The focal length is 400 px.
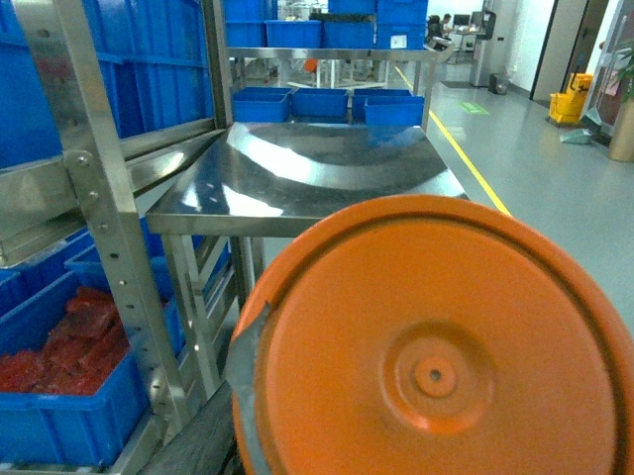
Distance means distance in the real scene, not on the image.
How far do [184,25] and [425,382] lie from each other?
1.106m

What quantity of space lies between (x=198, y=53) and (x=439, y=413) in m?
1.162

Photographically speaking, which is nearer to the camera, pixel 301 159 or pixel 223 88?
pixel 301 159

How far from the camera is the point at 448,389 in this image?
8.7 cm

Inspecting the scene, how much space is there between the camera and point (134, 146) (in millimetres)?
695

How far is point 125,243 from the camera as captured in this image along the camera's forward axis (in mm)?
574

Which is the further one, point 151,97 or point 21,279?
point 21,279

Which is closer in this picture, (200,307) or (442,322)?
(442,322)

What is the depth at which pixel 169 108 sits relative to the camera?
0.920m

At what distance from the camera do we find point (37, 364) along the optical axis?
82.7cm

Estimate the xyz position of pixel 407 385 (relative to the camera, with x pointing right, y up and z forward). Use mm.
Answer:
(18, -31, 89)

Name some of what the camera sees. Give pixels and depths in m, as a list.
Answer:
- orange cap (436, 347): 0.090 m

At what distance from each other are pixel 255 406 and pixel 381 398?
0.092 ft

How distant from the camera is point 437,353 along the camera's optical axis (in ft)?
0.292

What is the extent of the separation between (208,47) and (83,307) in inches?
29.21

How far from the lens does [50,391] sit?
2.573 ft

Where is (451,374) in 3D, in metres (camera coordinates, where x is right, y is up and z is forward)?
(0.028, -0.028, 0.087)

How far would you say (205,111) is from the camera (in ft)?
3.757
